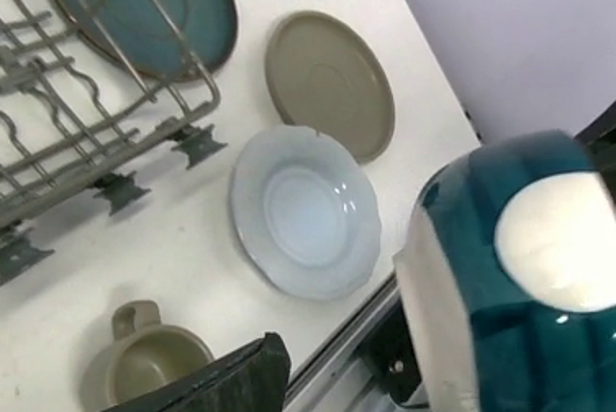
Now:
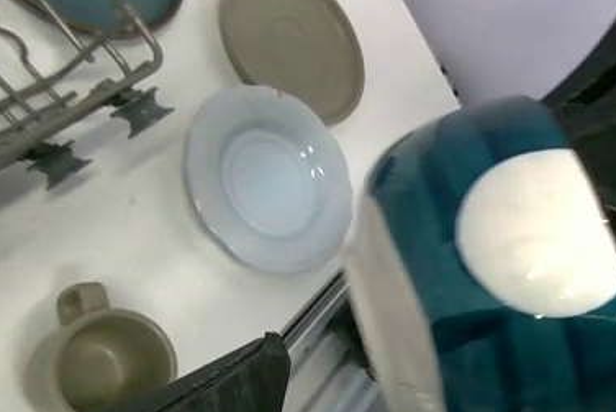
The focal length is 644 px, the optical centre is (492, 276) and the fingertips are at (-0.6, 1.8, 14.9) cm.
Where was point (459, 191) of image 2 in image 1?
[499, 204]
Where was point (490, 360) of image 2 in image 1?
[519, 349]
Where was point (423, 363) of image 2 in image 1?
[462, 358]
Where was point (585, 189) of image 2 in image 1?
[606, 206]
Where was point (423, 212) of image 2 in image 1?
[467, 221]
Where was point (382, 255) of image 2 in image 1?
[430, 259]
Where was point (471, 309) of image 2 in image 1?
[504, 302]
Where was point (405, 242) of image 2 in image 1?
[450, 245]
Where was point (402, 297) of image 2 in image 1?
[445, 297]
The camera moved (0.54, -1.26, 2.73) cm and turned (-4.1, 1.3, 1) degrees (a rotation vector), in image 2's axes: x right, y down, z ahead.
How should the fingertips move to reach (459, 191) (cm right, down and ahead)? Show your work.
Match in image 1: (499, 204)
Lens distortion: small
Corrected for the turn = (499, 204) rotated by (4.1, -1.3, -1) degrees = (483, 157)
Parallax in y = 157 − 191 = -34 px
Pixels from centre = 157 − 276 = -119 px
Depth = (focal length × move down − pixels from centre × move ahead) / parallax = (644 × (-1.26) − (-119) × 2.73) / (-34) = (-811.44 − (-324.87)) / (-34) = -486.57 / (-34) = 14.3 cm
Right of the camera = (x − centre x) × depth / focal length = (459 − 492) × 14.3 / 644 = -0.7 cm
Down from the camera = (y − centre y) × depth / focal length = (191 − 276) × 14.3 / 644 = -1.9 cm
Offset = (right, down, depth) − fingertips = (-0.7, -1.9, 14.3) − (-0.6, 1.8, 14.9) = (-0.1, -3.7, -0.6) cm
Would the fingertips close on that exact spot? no
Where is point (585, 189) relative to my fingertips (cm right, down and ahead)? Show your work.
Match in image 1: (606, 206)
Lens distortion: small
Corrected for the turn = (606, 206) rotated by (4.1, -1.3, -1) degrees = (590, 157)
Parallax in y = 157 − 189 = -32 px
Pixels from centre = 157 − 276 = -119 px
Depth = (focal length × move down − pixels from centre × move ahead) / parallax = (644 × (-1.26) − (-119) × 2.73) / (-32) = (-811.44 − (-324.87)) / (-32) = -486.57 / (-32) = 15.2 cm
Right of the camera = (x − centre x) × depth / focal length = (585 − 492) × 15.2 / 644 = 2.2 cm
Down from the camera = (y − centre y) × depth / focal length = (189 − 276) × 15.2 / 644 = -2.1 cm
Offset = (right, down, depth) − fingertips = (2.2, -2.1, 15.2) − (-0.6, 1.8, 14.9) = (2.8, -3.9, 0.3) cm
Would the fingertips close on that exact spot? no
